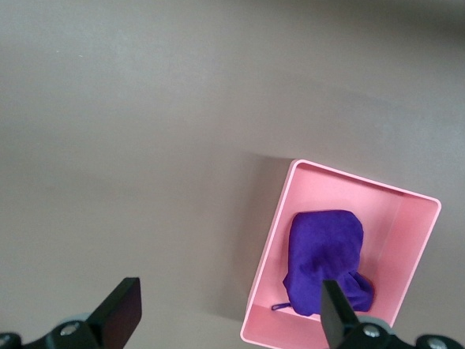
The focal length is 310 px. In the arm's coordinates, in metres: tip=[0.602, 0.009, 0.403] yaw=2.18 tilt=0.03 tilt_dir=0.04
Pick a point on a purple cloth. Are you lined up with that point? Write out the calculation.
Purple cloth: pixel (325, 237)
Where the gripper would land: (249, 176)
Offset right in the image ≈ 0.142 m
Offset up in the image ≈ -0.116 m
Image right, in the arm's axes = (cos(yaw), sin(yaw)) = (cos(2.18), sin(2.18)) = (-0.572, 0.820)
Image up, in the arm's axes = (-sin(yaw), cos(yaw)) = (-0.820, -0.572)
Move = offset right × image right + offset up × image up = 0.142 × (-0.572, 0.820) + (-0.116) × (-0.820, -0.572) = (0.014, 0.183) m
New position = tip + move = (0.602, 0.009) + (0.014, 0.183) = (0.616, 0.192) m
Distance to move = √(0.014² + 0.183²) = 0.184 m
Lined up (within 0.02 m)? 0.184 ≥ 0.02, so no
